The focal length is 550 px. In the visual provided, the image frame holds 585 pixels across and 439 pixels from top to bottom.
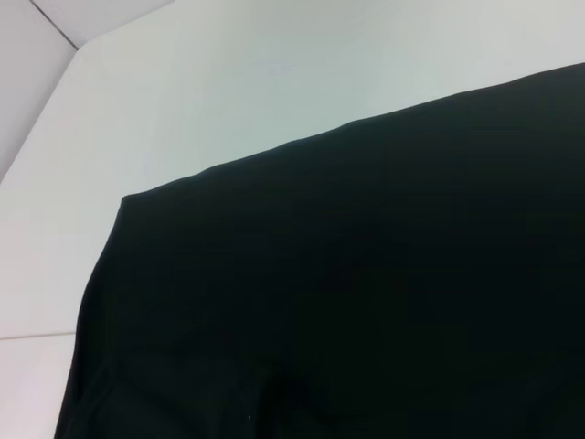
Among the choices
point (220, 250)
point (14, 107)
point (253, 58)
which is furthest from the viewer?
point (14, 107)

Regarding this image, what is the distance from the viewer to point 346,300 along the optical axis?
15.91 inches

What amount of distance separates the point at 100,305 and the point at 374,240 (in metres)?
0.29

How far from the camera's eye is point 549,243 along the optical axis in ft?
1.15

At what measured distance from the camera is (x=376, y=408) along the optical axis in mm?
346

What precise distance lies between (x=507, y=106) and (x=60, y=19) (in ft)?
2.81

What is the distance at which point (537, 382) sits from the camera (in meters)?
0.31

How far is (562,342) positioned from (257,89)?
1.433ft

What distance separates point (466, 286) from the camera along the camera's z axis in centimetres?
36.2

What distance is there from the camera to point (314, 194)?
1.596 ft

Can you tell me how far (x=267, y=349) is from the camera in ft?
1.36

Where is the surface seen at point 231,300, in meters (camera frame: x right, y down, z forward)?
(-0.056, 0.066, 0.462)

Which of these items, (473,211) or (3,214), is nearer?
(473,211)

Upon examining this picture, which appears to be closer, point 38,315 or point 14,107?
point 38,315

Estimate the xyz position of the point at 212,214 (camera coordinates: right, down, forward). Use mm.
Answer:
(-85, -6, 544)

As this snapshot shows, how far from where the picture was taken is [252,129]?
0.59 meters

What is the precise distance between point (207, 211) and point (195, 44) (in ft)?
1.14

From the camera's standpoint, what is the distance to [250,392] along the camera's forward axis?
0.40m

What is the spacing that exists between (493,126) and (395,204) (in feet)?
0.31

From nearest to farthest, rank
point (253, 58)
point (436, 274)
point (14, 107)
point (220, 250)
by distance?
point (436, 274)
point (220, 250)
point (253, 58)
point (14, 107)

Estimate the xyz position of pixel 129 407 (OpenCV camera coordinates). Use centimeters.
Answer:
(-13.6, 15.0, 44.8)

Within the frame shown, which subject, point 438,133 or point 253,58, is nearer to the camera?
point 438,133

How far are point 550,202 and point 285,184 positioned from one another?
232 millimetres
